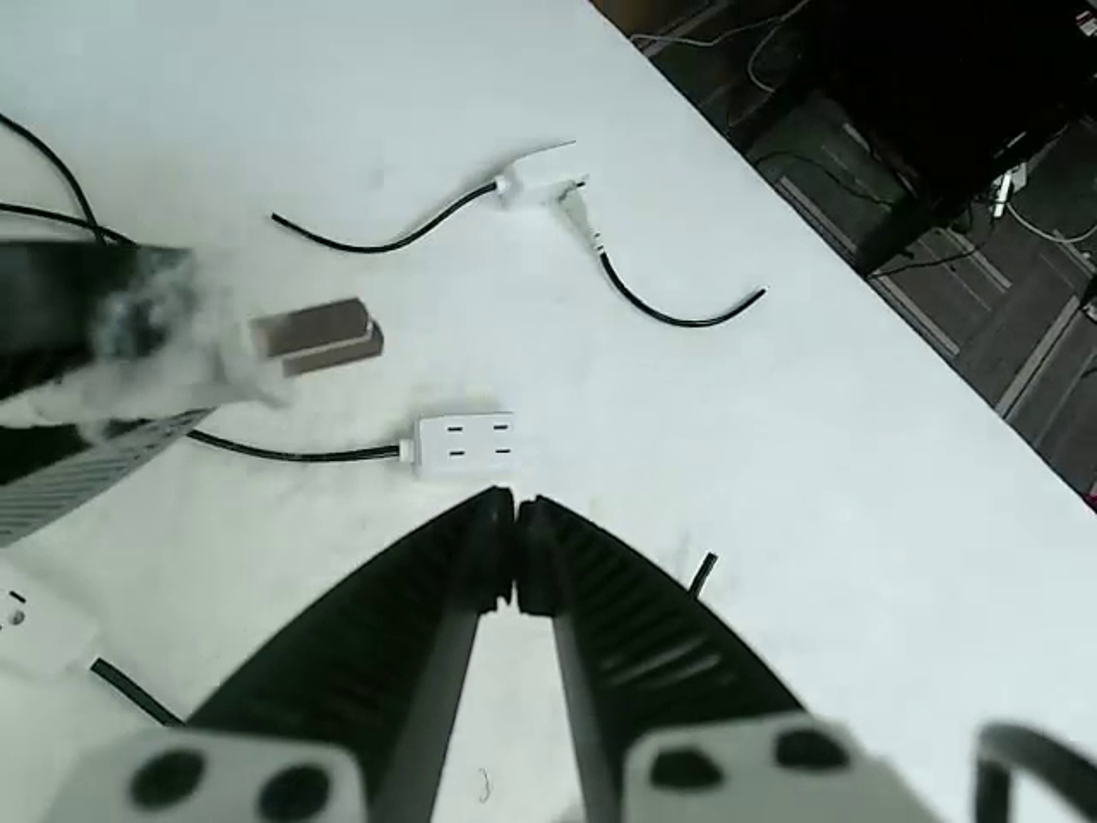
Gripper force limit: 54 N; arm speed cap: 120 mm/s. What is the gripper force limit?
The gripper force limit is 54 N.

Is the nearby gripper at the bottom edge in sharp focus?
No, it's somewhat blurry

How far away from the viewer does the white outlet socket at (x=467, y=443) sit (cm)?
39.1 centimetres

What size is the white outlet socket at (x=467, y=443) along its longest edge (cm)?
5.7 centimetres

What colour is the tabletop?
White

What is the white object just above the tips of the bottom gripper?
It is a white extension cord outlet block with several slots.

